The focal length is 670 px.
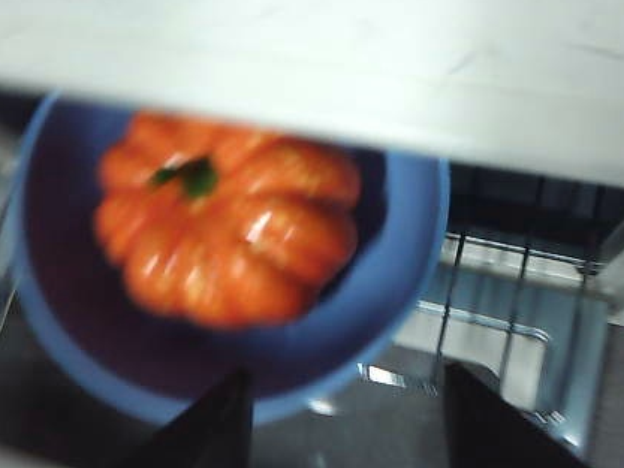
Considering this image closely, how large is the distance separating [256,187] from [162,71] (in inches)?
2.44

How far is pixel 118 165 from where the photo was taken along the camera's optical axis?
203 millimetres

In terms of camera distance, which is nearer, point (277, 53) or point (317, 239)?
point (277, 53)

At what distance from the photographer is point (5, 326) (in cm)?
35.6

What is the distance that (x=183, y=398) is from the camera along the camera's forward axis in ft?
0.641

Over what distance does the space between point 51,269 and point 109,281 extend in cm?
1.9

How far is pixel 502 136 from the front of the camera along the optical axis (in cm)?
11.4

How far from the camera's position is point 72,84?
0.444 feet

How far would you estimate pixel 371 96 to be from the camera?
0.121 m

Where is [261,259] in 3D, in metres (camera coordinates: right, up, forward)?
(-0.014, -0.007, 0.192)

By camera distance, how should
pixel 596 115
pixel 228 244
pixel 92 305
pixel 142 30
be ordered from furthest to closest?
pixel 92 305, pixel 228 244, pixel 142 30, pixel 596 115

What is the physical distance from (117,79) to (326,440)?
0.221 metres

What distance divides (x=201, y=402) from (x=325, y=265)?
99 millimetres

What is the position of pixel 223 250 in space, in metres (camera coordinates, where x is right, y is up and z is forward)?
(-0.025, -0.005, 0.191)

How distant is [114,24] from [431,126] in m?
0.067

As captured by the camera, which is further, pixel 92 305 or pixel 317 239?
pixel 92 305

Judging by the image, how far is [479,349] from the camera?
27.2cm

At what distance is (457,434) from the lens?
10.7 centimetres

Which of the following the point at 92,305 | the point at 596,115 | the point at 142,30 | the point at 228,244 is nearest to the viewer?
the point at 596,115

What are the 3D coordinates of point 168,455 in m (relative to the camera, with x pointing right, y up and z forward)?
(-0.019, -0.029, 0.091)

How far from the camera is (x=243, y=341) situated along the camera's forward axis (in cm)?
22.4

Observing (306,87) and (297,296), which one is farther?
(297,296)

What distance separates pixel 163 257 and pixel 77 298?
0.039m
